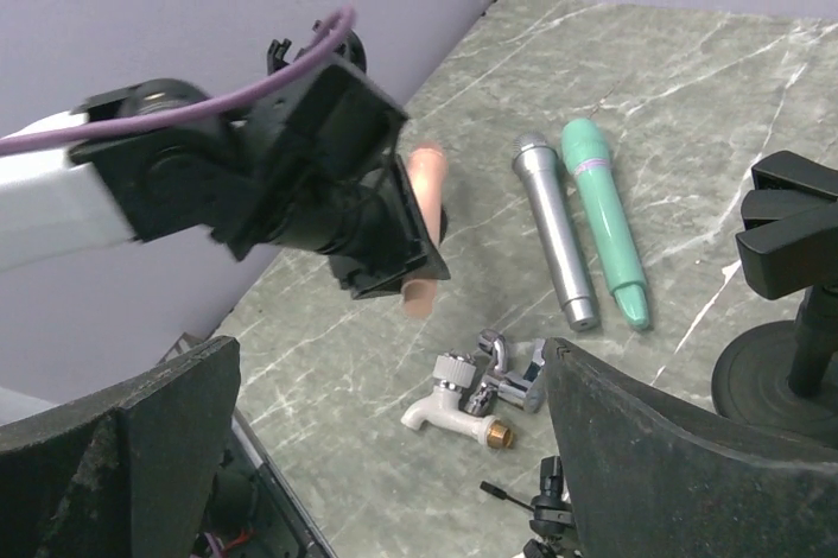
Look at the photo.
Query: If you rotated the image a half turn, which side of the empty black clip at (x=827, y=232) would the microphone at (x=426, y=178) be on, right or left?
Result: Right.
Query: Would pulling the empty black clip at (x=827, y=232) toward the microphone at (x=426, y=178) mean dragging it to the right in the image?
Result: No.
Query: Does the microphone at (x=426, y=178) fail to be nearer the camera than the empty black clip at (x=827, y=232)?
Result: Yes.
